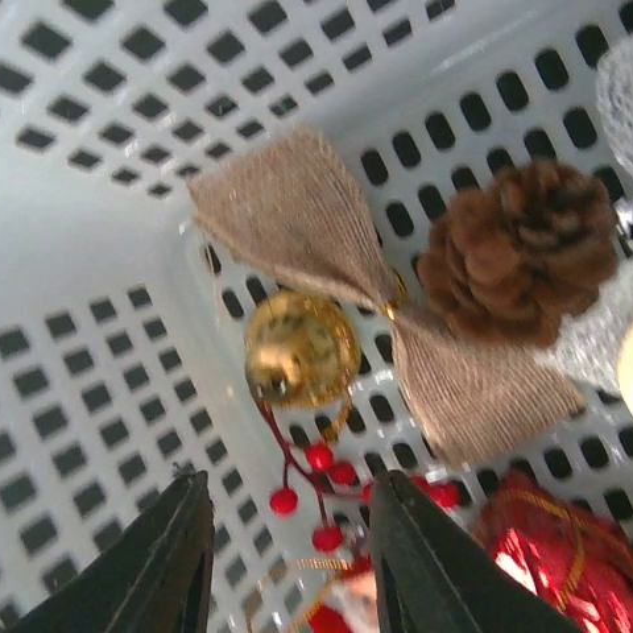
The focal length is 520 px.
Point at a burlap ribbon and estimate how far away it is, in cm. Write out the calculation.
Position in the image: (286, 207)
Opposite edges: (238, 160), (524, 440)
Apparent size = √((524 − 238)² + (440 − 160)²) = 400 px
Real size ≈ 10.8 cm
Depth = focal length × real size / apparent size = 520 × 10.8 / 400 = 14.0 cm
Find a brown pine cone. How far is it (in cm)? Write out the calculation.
Position in the image: (521, 253)
Opposite edges: (447, 324), (597, 179)
Apparent size = √((597 − 447)² + (324 − 179)²) = 209 px
Real size ≈ 4.2 cm
Depth = focal length × real size / apparent size = 520 × 4.2 / 209 = 10.4 cm
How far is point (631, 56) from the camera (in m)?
0.104
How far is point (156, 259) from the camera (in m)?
0.160
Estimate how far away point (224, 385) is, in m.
0.165
